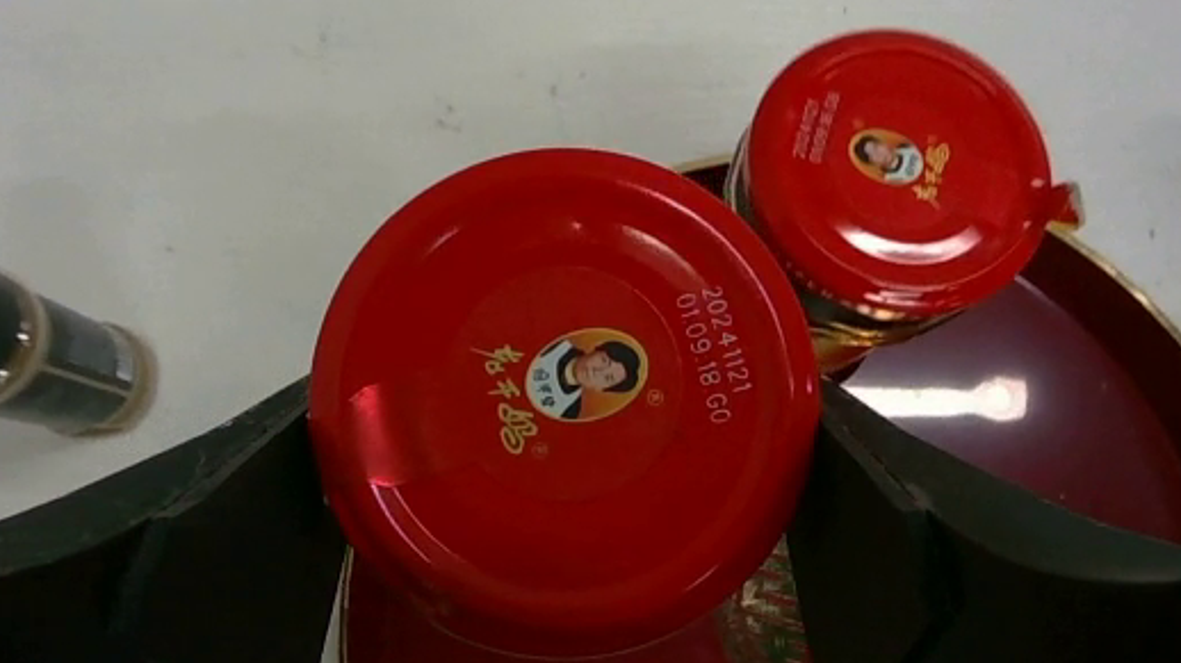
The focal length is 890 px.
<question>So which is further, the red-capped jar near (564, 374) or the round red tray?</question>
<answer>the round red tray</answer>
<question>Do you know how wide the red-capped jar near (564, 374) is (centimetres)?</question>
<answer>approx. 6.5 centimetres</answer>
